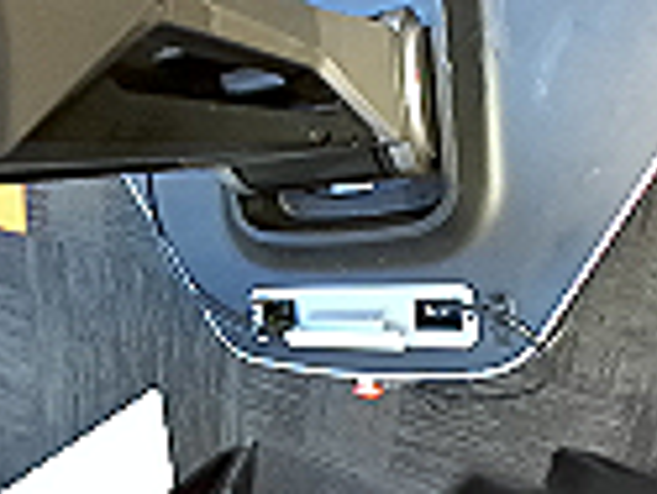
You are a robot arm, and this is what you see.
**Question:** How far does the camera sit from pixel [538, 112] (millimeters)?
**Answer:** 359

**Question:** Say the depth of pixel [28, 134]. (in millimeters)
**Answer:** 111

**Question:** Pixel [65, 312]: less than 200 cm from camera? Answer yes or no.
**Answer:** Yes.

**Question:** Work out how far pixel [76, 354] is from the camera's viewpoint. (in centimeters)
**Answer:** 108.1

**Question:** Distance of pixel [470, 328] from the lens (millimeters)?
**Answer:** 399

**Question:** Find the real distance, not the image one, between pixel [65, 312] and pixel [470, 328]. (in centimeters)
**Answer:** 98.7

